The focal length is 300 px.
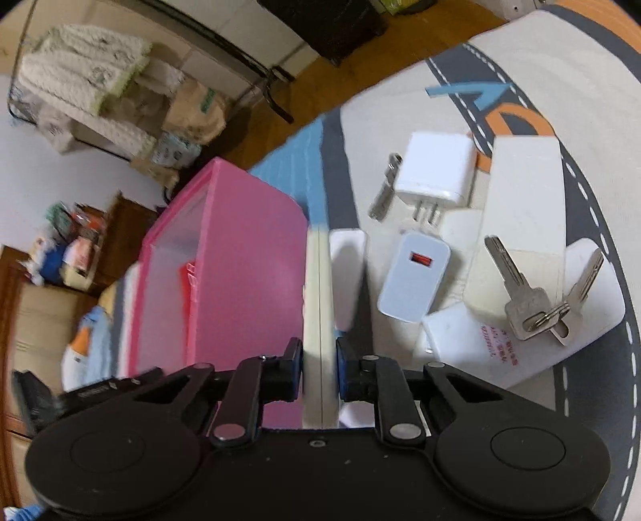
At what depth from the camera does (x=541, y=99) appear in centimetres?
15.5

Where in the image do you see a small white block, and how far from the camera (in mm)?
(347,276), 242 mm

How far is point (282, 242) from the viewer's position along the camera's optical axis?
0.854 feet

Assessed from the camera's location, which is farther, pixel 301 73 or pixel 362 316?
pixel 301 73

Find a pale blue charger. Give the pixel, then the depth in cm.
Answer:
(414, 276), 15.6 cm

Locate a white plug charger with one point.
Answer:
[434,172]

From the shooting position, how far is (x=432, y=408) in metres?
0.076

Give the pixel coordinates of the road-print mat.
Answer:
(581, 100)

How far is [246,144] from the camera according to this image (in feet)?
4.676

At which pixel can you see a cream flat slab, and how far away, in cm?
[318,289], 15.0 cm

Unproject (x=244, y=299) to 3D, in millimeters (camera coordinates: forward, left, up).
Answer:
(214, 54, -16)

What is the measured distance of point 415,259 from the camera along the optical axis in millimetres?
154

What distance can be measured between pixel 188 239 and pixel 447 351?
31.6cm

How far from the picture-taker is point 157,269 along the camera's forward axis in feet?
1.179

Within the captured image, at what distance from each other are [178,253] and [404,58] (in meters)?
1.088

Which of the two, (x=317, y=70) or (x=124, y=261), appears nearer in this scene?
(x=124, y=261)

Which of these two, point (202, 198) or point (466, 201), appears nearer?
point (466, 201)

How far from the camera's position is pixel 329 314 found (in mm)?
138

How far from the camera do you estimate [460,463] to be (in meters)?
0.043

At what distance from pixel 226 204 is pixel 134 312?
20.8 centimetres

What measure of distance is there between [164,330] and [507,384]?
0.369 m

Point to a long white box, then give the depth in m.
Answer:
(520, 213), 0.134 m

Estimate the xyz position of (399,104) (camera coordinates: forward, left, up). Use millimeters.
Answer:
(260, -83, 179)
